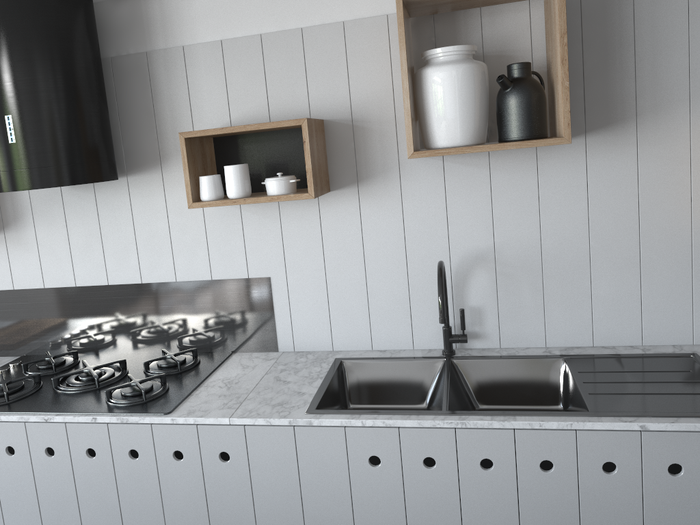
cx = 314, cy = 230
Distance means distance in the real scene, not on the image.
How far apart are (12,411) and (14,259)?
782 millimetres

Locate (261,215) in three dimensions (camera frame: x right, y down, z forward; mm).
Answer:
(-203, -55, 2277)

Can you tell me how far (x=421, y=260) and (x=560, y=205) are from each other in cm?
50

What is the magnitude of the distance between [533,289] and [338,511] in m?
0.98

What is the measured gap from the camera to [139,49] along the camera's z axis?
230cm

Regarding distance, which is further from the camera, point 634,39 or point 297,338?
point 297,338

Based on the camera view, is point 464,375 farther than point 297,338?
No

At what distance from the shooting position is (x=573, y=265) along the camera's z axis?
2.05m

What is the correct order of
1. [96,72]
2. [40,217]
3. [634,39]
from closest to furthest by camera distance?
1. [634,39]
2. [96,72]
3. [40,217]

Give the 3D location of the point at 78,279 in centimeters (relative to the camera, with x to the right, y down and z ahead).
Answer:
(-98, 20, 251)

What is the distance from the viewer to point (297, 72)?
216 centimetres

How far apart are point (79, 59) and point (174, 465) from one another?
137cm

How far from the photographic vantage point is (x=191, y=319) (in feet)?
7.91

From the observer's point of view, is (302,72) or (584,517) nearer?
(584,517)

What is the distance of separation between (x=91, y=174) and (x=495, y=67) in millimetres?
1418

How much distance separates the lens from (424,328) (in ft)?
7.21

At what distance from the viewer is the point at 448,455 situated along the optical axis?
5.43 feet

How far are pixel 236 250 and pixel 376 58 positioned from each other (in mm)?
878

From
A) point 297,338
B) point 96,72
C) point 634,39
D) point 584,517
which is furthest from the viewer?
point 297,338

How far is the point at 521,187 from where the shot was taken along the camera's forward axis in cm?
204

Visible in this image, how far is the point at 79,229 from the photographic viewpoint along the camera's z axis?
97.2 inches

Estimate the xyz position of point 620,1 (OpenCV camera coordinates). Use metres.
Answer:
(0.95, -0.72, 1.89)

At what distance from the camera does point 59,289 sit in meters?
2.53
